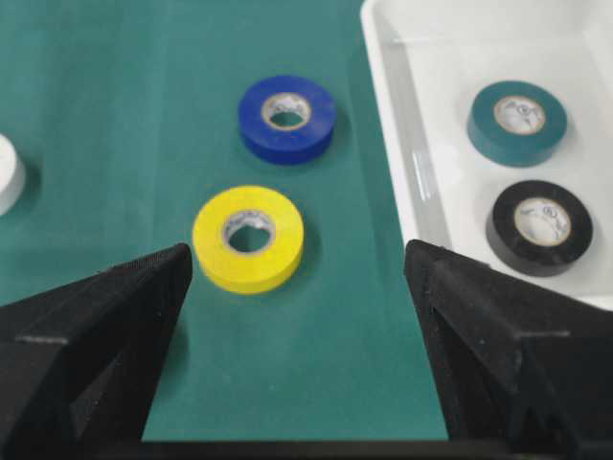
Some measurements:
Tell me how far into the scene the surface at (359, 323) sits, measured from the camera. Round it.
About 40 cm

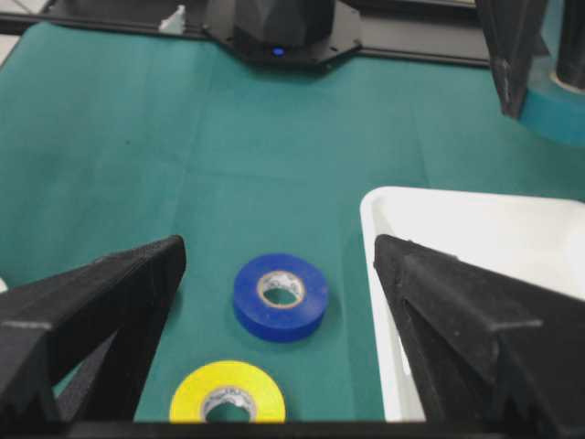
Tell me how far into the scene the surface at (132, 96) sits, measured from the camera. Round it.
About 63 cm

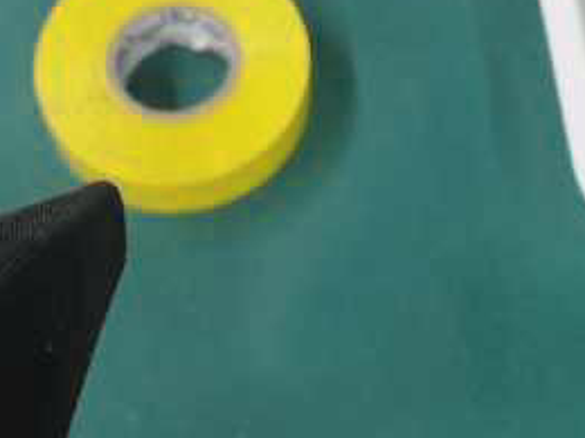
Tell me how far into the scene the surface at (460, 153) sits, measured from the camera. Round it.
About 40 cm

